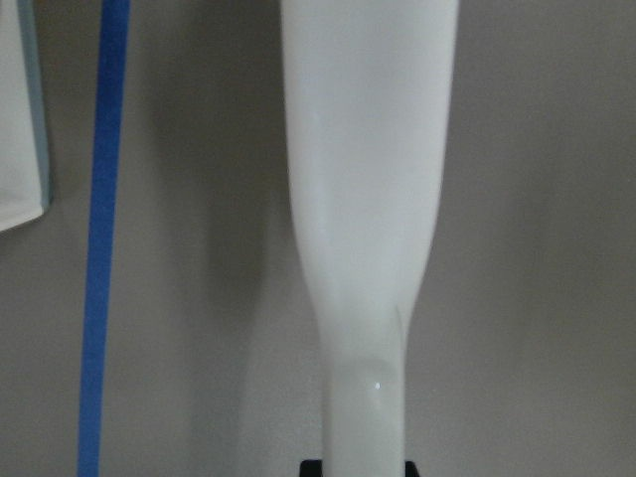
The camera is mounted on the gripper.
Prompt: Need depth of point (x=25, y=111) from the camera. I need it in inches.
Response: approx. 7.0 inches

Prompt: Find out if point (x=33, y=339) is farther than 10 inches from the camera
Return a boolean.
Response: false

Prompt: Determine whether point (x=513, y=261) is located at a distance greater than 7.6 inches from the camera. Return a boolean.
Response: true

Prompt: Can you tell how far point (x=194, y=322) is from the camera? I need it in inches.
Response: approx. 8.5 inches

Prompt: Depth reading at point (x=622, y=284)? I need it in inches.
Response: approx. 10.2 inches

Prompt: the depth at point (x=437, y=296)? I need it in inches.
Response: approx. 9.4 inches

Prompt: Is the gap between the camera and point (x=503, y=232) smaller than 21 inches? Return a boolean.
Response: true

